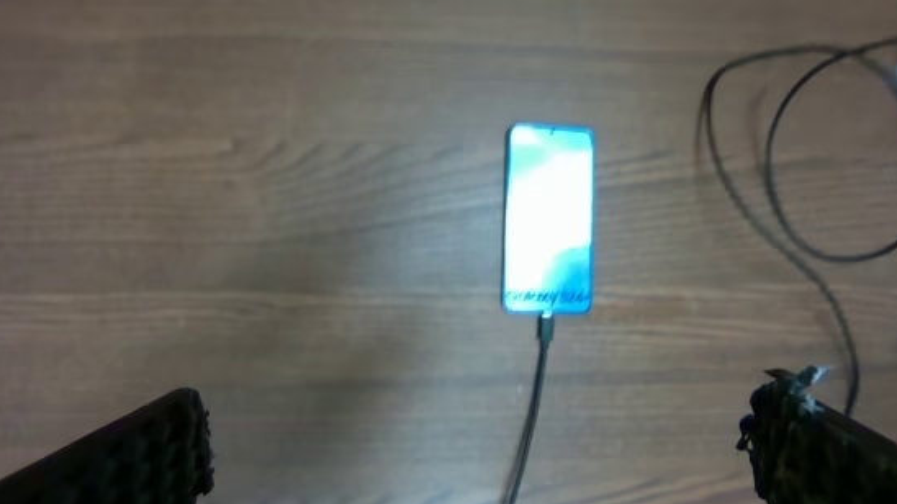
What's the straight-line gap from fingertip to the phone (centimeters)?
36.5 cm
